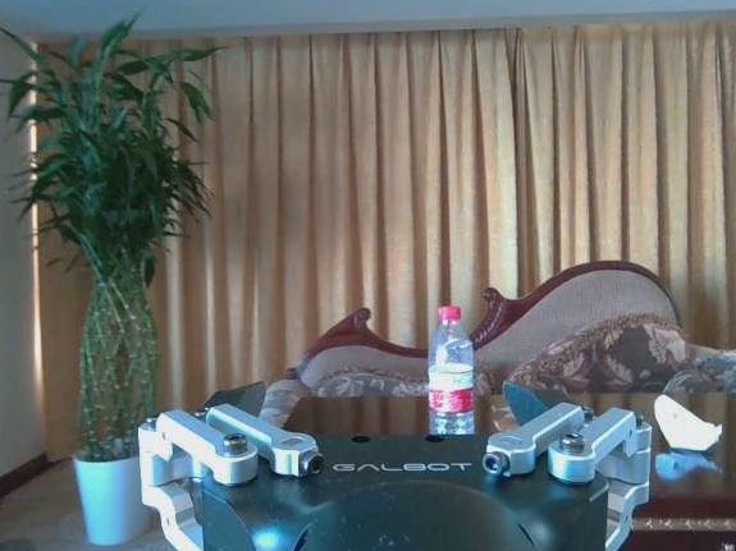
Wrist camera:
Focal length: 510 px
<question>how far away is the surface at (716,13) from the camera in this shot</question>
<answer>around 2619mm</answer>
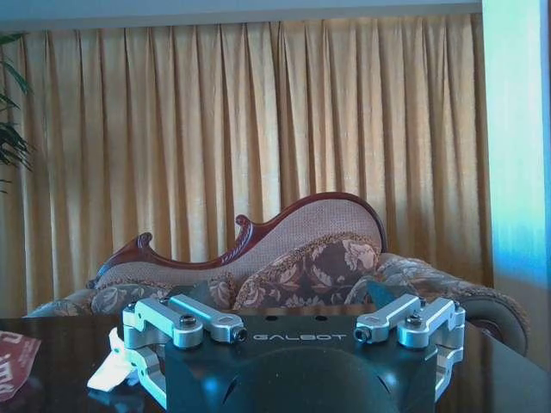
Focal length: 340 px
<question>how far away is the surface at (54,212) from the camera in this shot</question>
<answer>around 2449mm</answer>
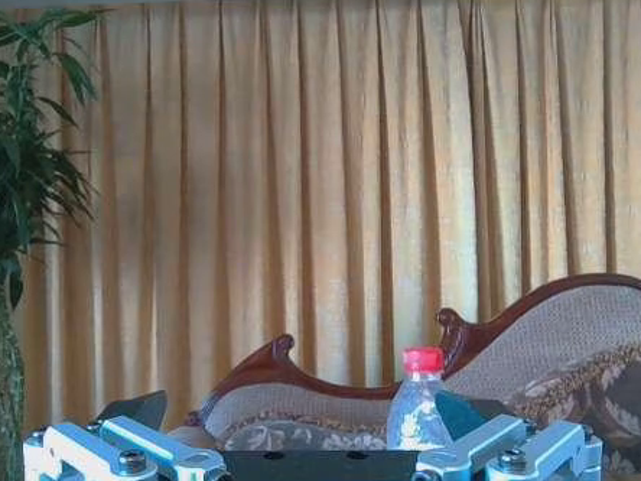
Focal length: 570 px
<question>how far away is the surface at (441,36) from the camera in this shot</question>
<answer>around 2594mm</answer>
